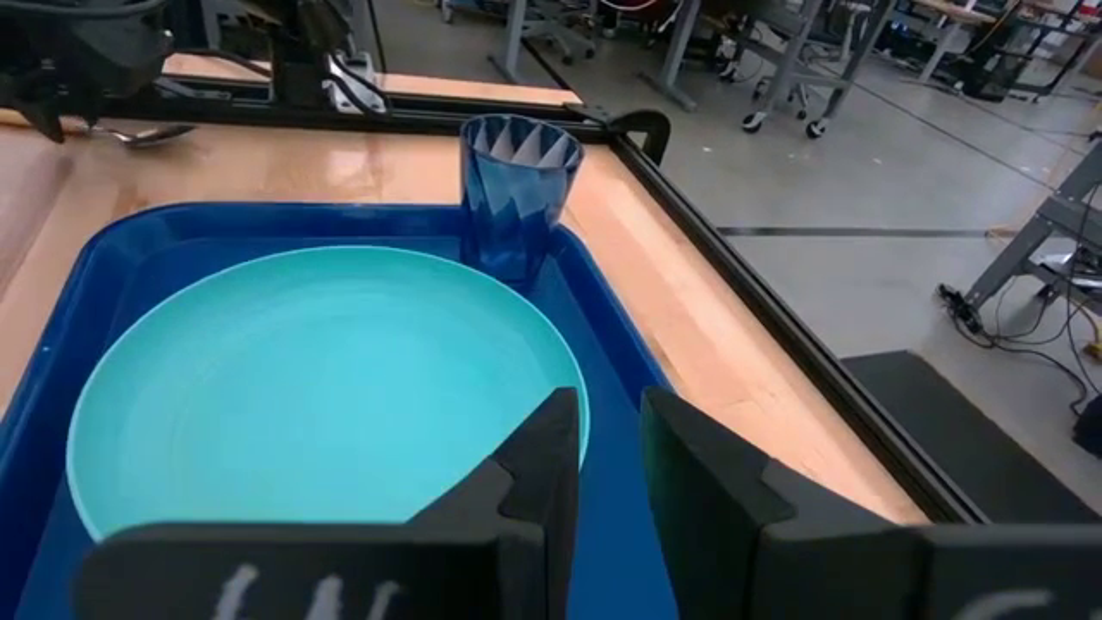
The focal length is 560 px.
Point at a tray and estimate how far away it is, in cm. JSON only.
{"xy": [166, 247], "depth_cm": 39.1}
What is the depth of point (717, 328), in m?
0.461
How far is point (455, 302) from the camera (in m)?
0.386
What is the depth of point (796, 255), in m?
2.381
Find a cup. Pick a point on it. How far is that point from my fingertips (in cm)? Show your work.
Where the fingertips would meet: pixel (607, 407), depth ≈ 10.9 cm
Cup: pixel (519, 197), depth ≈ 38.2 cm
Forward = object depth - fingertip depth = 38.2 - 10.9 = 27.3 cm
Right of the fingertips ≈ -3.4 cm
Down from the fingertips ≈ -9.7 cm
Distance = √(forward² + right² + down²) = √(27.3² + (-3.4)² + (-9.7)²) = 29.2 cm
